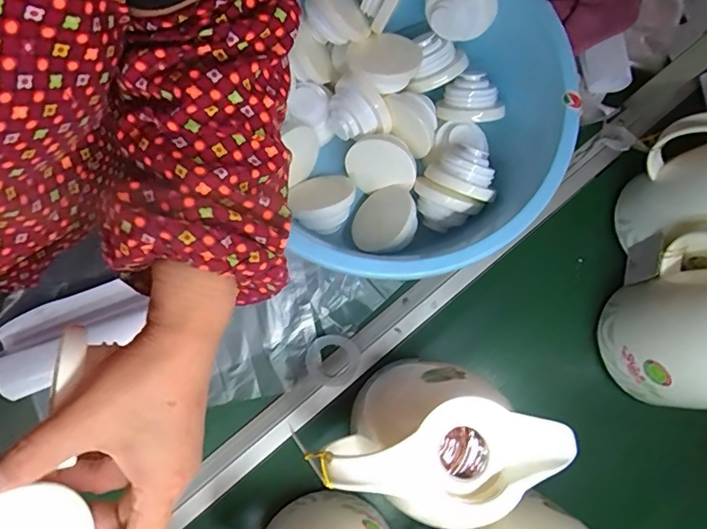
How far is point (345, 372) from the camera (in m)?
0.545
